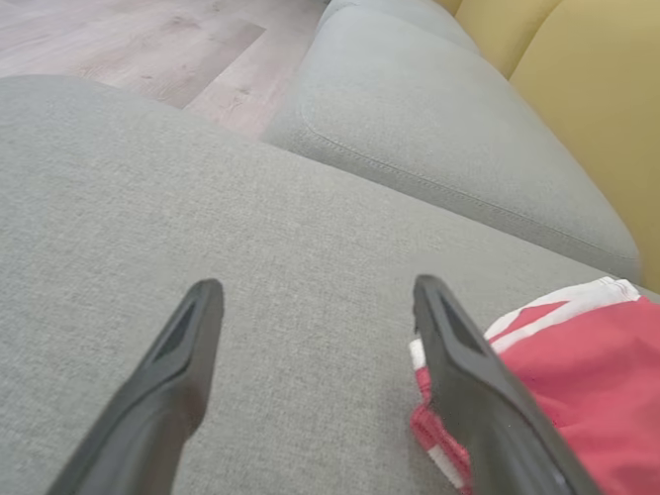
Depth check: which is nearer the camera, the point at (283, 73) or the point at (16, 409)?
point at (16, 409)
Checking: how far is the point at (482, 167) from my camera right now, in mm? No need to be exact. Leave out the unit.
661
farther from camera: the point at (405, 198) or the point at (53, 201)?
point at (405, 198)
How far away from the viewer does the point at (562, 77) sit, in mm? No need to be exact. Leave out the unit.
1217
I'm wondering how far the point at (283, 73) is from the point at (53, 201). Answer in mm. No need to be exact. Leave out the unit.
1678
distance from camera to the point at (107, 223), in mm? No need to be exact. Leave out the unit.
267
